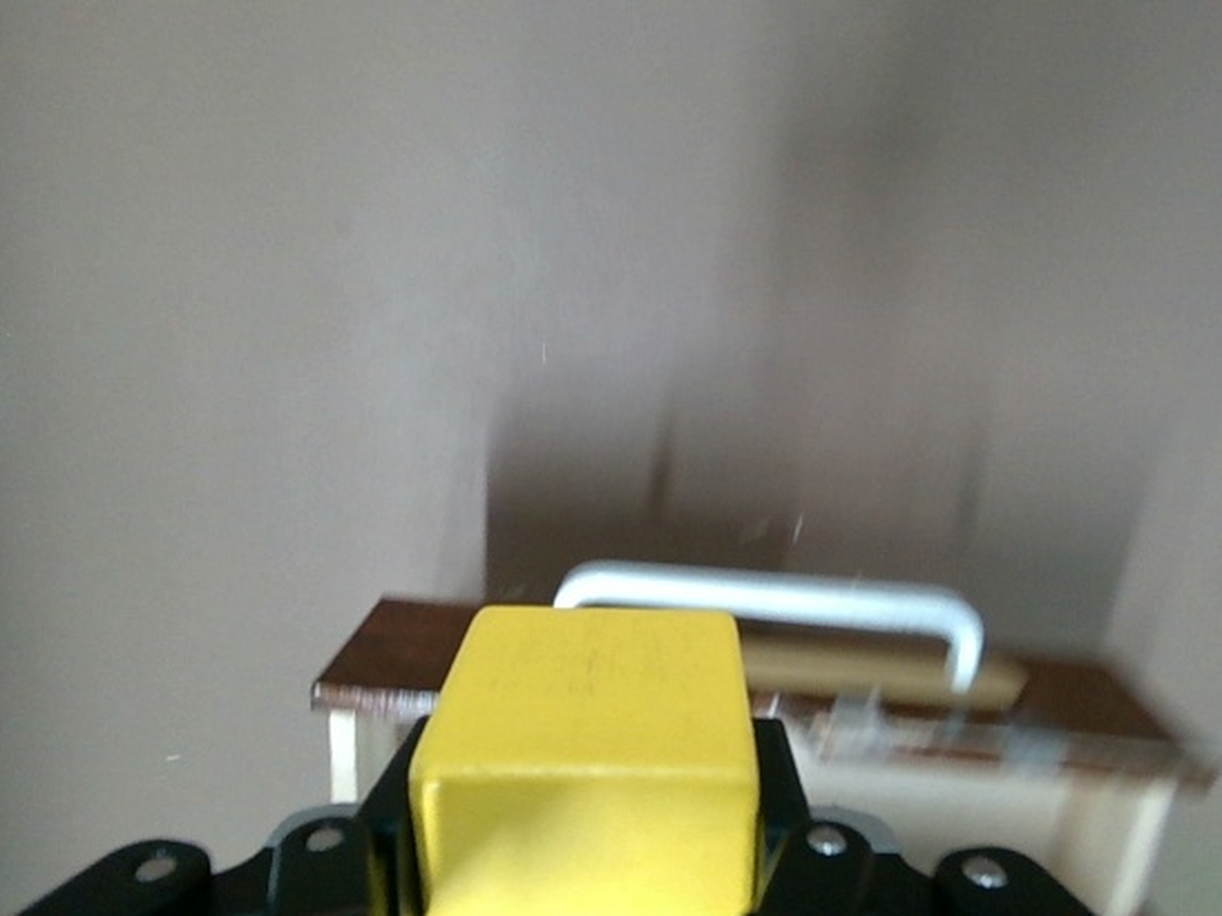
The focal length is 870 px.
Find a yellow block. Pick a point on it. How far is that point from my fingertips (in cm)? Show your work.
Where the fingertips would meet: pixel (605, 765), depth ≈ 16.4 cm
Yellow block: pixel (590, 794), depth ≈ 12.2 cm
Forward = object depth − fingertip depth = 12.2 − 16.4 = -4.2 cm
Right of the fingertips ≈ 0.1 cm
Down from the fingertips ≈ -1.1 cm
Total distance = √(forward² + right² + down²) = √((-4.2)² + 0.1² + (-1.1)²) = 4.3 cm
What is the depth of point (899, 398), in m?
0.462
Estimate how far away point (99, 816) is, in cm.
56.2
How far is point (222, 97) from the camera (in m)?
0.425
